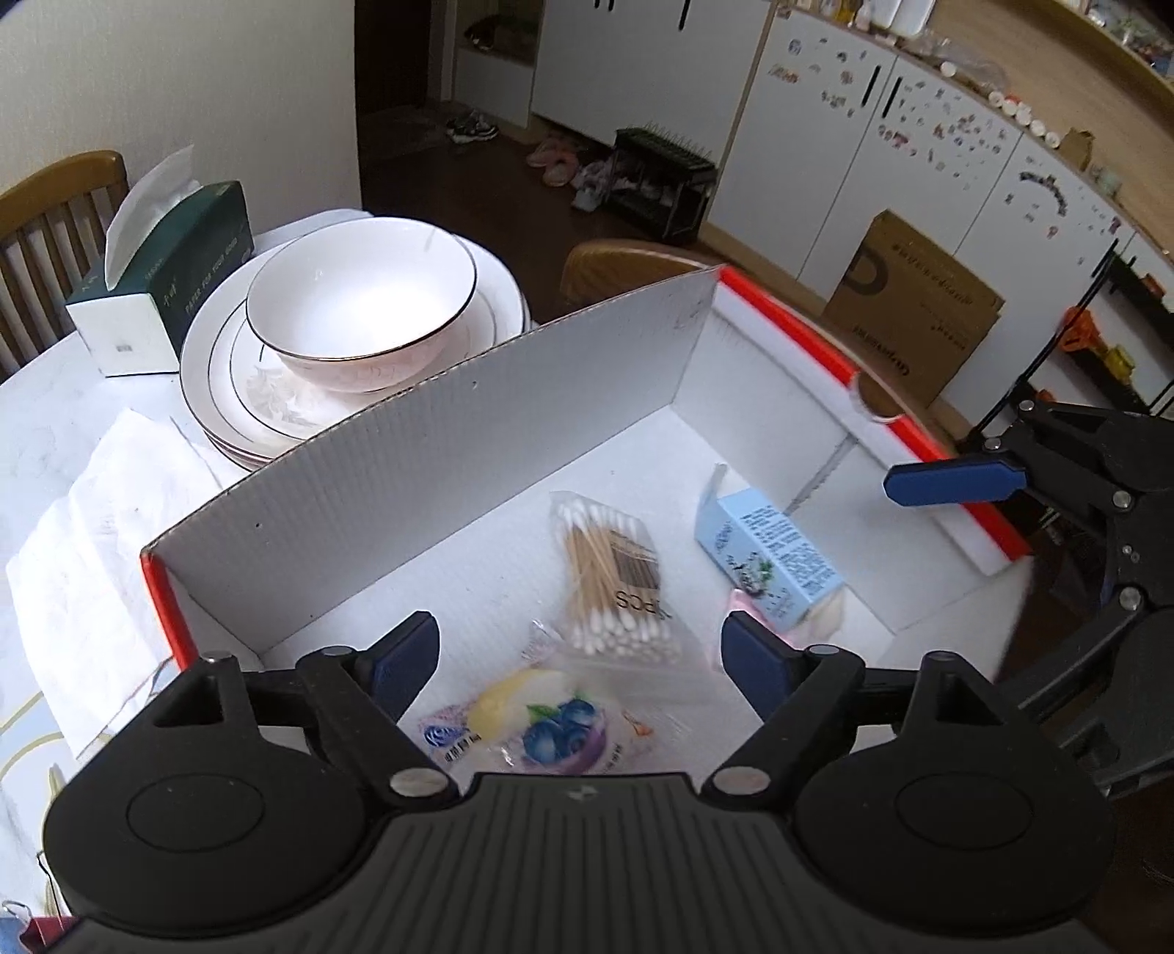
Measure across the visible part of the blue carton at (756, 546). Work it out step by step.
Physical span ≈ 4.2 cm
Edge pixels: (726, 573), (789, 518)
Apparent span = √((789 − 726)² + (573 − 518)²) = 84 px
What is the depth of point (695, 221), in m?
1.820
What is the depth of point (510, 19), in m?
1.769
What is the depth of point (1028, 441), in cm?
15.0
